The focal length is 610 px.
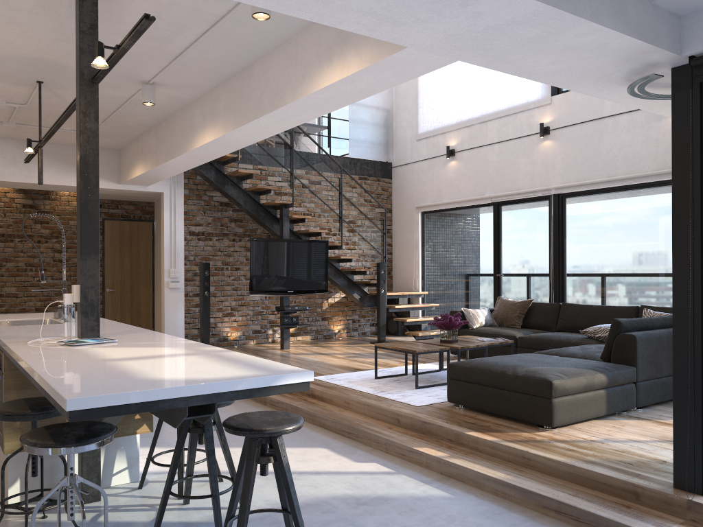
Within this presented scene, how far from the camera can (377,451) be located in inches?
168

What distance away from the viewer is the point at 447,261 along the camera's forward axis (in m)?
9.47

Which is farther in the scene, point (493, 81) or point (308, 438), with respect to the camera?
point (493, 81)

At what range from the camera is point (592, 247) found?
24.3 feet

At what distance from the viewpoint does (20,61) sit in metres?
4.59

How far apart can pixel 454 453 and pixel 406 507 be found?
28.5 inches

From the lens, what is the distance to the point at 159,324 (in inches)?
382

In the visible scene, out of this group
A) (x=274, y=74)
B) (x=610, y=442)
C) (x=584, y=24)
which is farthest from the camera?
(x=274, y=74)

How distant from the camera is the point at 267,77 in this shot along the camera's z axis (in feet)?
14.6

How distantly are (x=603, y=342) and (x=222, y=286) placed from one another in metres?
5.12

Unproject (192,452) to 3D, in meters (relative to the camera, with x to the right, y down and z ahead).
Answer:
(-0.85, 0.96, 3.24)

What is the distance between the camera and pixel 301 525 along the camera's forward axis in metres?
2.56

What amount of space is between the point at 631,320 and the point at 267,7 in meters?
3.82

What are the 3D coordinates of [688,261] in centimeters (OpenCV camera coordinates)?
(161, -6, 291)

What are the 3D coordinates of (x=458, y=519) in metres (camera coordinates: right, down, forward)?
(0.54, 1.26, 3.10)

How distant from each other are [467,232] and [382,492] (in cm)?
614

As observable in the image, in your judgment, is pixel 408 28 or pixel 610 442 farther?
pixel 610 442

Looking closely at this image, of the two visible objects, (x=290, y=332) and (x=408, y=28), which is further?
(x=290, y=332)

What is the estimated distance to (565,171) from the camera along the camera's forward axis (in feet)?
25.1

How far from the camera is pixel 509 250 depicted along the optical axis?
8479 millimetres

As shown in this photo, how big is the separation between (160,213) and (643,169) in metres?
6.93

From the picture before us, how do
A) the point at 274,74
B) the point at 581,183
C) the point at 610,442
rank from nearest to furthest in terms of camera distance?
the point at 610,442 → the point at 274,74 → the point at 581,183

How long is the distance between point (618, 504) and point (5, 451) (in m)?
3.22
